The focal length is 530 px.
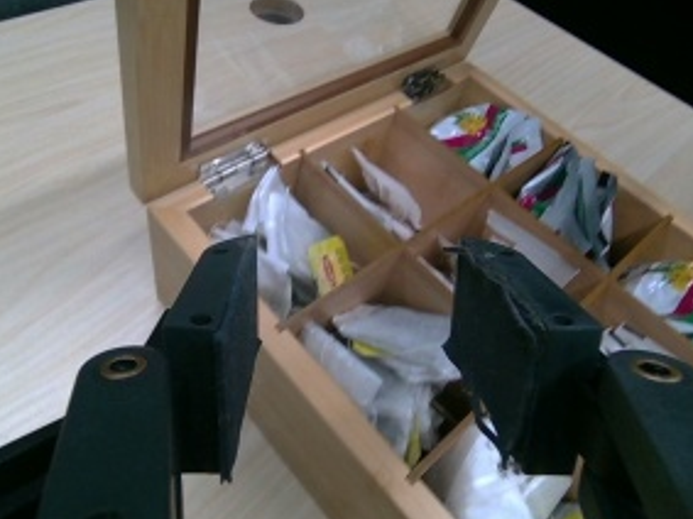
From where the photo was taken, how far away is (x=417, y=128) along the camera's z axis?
291 mm

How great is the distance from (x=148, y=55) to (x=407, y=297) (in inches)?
5.76

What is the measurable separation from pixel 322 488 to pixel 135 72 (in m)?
0.177

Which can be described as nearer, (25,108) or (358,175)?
(358,175)

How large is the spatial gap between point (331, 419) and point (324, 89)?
168 millimetres

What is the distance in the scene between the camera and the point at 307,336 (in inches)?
8.28

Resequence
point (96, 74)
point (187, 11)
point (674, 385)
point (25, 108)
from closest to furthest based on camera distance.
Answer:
point (674, 385) < point (187, 11) < point (25, 108) < point (96, 74)

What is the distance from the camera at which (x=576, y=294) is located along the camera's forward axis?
0.257 metres

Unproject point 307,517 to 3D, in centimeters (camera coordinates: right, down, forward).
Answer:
(-1.8, 11.4, 23.3)

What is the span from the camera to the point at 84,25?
1.334 ft

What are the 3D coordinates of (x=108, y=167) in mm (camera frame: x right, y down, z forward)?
(-150, -58, 326)

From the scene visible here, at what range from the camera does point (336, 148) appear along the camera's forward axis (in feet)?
0.902

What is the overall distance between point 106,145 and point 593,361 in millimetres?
334

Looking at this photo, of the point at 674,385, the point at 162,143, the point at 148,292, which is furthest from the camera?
the point at 148,292

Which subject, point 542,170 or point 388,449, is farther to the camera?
point 542,170

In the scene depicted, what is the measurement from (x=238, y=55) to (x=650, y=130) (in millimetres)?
387

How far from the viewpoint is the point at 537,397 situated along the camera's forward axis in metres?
0.077

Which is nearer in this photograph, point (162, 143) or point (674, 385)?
point (674, 385)

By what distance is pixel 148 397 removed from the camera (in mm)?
63

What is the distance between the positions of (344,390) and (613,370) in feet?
0.442

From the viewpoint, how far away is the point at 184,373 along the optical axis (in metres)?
0.073

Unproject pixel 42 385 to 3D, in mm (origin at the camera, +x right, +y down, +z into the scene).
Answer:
(-143, 59, 241)

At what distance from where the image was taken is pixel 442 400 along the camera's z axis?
22.9 cm
